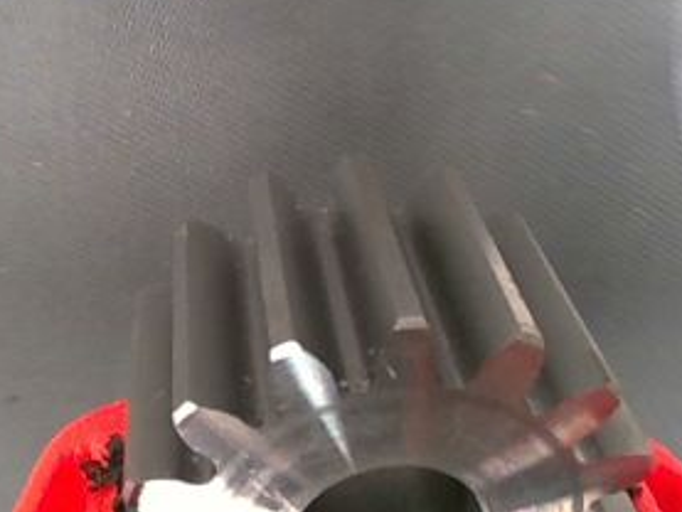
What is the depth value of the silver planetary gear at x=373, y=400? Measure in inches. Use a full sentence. In this image, the depth of the silver planetary gear at x=373, y=400 is roughly 2.7in.
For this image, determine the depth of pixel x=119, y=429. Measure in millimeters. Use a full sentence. The estimated depth of pixel x=119, y=429 from the camera is 83mm.
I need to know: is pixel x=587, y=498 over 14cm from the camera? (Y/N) N
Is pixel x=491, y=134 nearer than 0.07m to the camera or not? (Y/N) N
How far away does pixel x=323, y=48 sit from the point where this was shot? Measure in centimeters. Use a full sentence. The range from the camera to pixel x=323, y=48 is 13.4cm.
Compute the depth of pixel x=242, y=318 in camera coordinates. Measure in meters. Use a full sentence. Pixel x=242, y=318 appears at a camera distance of 0.076m.
